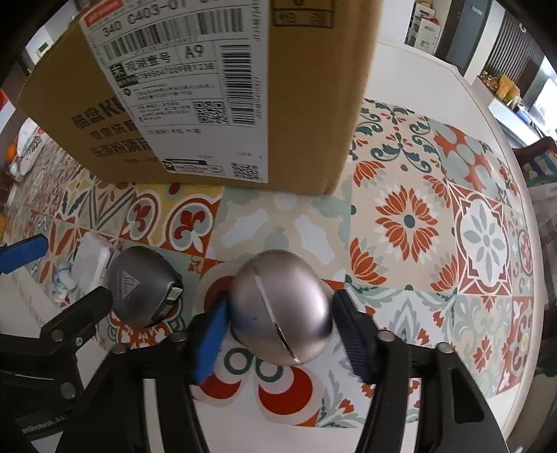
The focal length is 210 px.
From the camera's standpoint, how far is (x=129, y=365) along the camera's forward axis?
5.4 cm

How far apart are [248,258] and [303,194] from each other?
5.7 cm

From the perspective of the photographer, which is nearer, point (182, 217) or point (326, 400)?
point (326, 400)

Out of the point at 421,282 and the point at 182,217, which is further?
the point at 182,217

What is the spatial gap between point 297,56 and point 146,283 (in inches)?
5.16

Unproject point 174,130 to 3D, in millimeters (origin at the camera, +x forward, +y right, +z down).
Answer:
(89, -54, -56)

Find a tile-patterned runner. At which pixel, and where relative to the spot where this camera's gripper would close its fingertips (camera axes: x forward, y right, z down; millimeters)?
[435,227], offset (3, 116, -46)

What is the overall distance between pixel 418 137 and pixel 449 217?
85 mm

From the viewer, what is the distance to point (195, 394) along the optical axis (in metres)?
0.11

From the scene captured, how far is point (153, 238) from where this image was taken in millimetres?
143

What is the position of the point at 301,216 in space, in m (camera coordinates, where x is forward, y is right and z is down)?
(0.141, 0.013, -0.016)

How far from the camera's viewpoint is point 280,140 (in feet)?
0.30

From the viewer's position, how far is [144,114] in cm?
7.6

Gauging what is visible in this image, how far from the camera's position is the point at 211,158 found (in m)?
0.11

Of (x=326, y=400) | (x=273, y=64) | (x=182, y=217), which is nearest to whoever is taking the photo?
(x=273, y=64)

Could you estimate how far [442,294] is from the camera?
0.384 ft

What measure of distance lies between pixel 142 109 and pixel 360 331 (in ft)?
0.46

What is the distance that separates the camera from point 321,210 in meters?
0.14

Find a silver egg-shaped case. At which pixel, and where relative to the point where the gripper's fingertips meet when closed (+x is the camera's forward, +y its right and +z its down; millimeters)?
(280, 307), offset (-34, -2, -6)
